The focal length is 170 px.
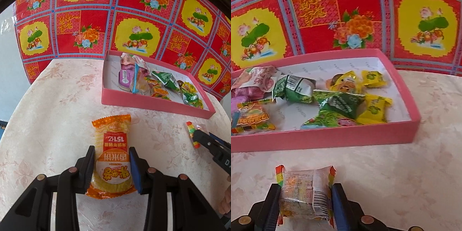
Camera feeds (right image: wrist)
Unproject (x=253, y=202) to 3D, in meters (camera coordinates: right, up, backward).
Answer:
(-0.079, -0.076, -0.116)

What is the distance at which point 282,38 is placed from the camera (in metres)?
0.243

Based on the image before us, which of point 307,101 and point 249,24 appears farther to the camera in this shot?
point 249,24

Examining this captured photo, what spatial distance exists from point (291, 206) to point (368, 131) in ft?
0.283

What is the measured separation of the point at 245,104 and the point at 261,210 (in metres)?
0.155

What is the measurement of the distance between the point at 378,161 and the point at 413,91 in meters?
0.129

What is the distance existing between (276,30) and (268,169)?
0.704 feet

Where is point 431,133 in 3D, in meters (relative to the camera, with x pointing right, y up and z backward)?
(0.096, -0.015, -0.171)

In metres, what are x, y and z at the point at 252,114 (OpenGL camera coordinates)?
(-0.105, 0.004, -0.170)

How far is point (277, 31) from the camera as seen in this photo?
0.232m

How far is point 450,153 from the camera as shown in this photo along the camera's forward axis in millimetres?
149

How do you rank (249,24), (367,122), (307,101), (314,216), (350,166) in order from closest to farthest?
(314,216) < (350,166) < (367,122) < (307,101) < (249,24)

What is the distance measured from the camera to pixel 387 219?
109 millimetres

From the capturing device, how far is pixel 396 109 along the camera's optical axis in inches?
7.77

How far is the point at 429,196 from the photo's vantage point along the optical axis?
0.120m

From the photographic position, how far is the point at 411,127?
14.5 cm

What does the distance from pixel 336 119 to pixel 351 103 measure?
0.027 metres

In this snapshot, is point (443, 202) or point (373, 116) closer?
point (443, 202)

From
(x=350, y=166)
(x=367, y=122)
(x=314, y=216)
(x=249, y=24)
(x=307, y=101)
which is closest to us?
(x=314, y=216)

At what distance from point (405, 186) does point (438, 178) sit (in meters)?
0.036

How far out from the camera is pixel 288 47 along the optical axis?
25.4 cm

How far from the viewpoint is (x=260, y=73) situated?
0.232 metres

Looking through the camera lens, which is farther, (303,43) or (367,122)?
(303,43)
